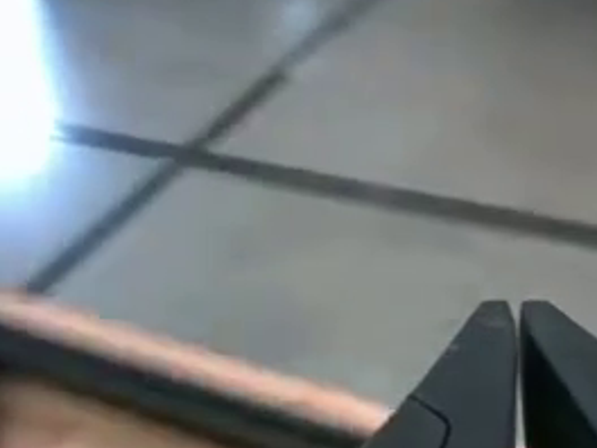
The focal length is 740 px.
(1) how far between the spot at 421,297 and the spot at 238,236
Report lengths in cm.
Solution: ~48.7 cm
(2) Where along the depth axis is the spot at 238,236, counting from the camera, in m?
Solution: ~1.780 m
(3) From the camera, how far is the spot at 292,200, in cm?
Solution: ~184.7 cm
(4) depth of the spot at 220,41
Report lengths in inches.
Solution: ~102.2 in
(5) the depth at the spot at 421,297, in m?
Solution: ~1.507 m
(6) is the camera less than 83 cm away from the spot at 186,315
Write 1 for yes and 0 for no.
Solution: 0
